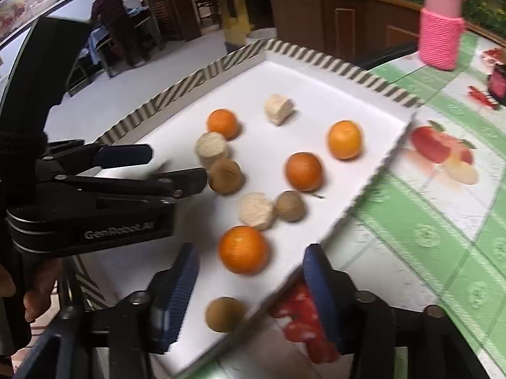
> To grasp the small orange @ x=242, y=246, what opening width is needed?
32mm.
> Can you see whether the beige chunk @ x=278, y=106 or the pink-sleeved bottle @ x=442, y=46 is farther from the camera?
The pink-sleeved bottle.
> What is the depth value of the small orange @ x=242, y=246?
151mm.
